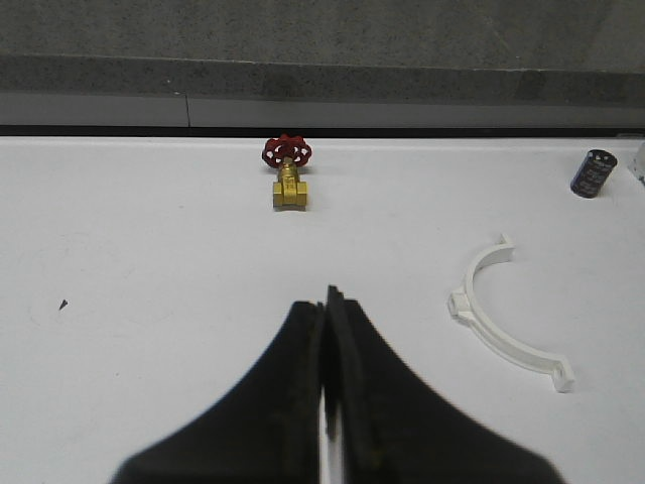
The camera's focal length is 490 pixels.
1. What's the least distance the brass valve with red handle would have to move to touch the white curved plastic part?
about 0.163 m
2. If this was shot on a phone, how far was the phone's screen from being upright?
about 47°
